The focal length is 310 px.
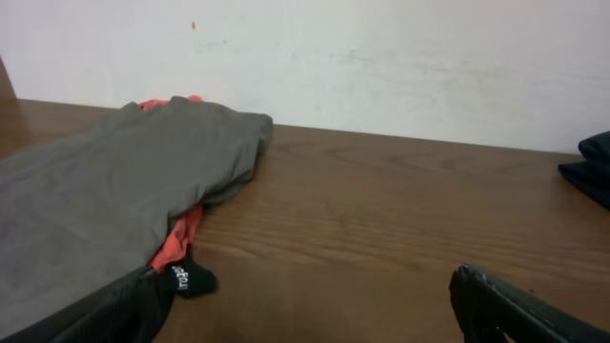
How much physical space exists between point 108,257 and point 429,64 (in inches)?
21.85

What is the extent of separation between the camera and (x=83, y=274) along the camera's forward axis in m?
0.222

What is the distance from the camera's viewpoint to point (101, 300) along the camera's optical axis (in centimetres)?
6.9

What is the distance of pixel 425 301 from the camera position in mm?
294

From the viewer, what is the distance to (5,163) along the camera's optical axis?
0.363m

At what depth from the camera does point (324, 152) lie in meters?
0.536

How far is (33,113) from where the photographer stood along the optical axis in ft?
1.798

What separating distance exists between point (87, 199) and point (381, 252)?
0.317m

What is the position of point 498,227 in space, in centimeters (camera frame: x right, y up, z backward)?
(25.3, -7.3, -40.6)

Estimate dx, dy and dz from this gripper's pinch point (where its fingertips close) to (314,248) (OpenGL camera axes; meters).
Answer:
(0.008, -0.050, -0.244)

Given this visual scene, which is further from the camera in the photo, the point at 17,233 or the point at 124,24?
the point at 124,24

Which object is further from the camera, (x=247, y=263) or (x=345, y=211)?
(x=345, y=211)

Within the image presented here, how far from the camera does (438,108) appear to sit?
0.597 metres

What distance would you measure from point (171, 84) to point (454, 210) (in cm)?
53.2

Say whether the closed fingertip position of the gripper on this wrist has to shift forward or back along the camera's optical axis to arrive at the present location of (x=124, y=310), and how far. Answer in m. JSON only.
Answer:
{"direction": "back", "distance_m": 0.019}

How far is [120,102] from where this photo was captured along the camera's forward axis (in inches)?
23.63

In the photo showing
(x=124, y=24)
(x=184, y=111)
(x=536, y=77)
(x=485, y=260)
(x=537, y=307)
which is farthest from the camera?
(x=536, y=77)

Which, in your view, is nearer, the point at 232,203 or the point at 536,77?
the point at 232,203

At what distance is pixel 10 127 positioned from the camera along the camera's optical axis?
498mm

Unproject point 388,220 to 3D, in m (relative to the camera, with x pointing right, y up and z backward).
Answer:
(0.103, -0.062, -0.395)

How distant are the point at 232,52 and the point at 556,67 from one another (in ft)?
1.919

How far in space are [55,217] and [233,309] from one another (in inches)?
7.46

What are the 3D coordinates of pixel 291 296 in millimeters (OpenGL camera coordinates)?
(-15, -114, -282)

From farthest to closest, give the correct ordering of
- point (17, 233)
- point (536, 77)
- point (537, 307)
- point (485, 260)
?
1. point (536, 77)
2. point (485, 260)
3. point (17, 233)
4. point (537, 307)

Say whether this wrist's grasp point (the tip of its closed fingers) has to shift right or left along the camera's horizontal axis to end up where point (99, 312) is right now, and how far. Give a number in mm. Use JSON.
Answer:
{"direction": "left", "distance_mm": 45}

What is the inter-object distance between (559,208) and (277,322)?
458 millimetres

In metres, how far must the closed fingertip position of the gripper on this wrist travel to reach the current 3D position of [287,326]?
0.189
